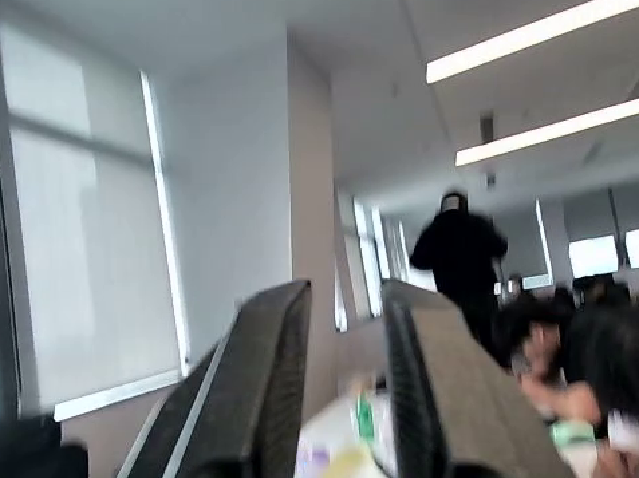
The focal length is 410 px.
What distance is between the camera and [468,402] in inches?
2.29

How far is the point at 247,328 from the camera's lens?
0.07 metres

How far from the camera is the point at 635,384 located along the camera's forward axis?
65.2 cm

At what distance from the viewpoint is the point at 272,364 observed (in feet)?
0.21

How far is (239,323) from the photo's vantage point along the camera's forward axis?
72mm

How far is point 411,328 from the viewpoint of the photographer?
0.07 m

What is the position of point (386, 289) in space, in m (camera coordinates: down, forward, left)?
(0.011, 0.085, -0.014)

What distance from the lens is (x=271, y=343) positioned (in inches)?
2.68

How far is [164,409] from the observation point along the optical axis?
6.1 cm

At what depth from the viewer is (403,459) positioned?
66 mm

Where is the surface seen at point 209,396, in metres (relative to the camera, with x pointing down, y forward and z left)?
(0.024, 0.061, 0.017)

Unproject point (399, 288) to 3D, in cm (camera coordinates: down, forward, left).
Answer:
(1.0, 8.4, -1.7)
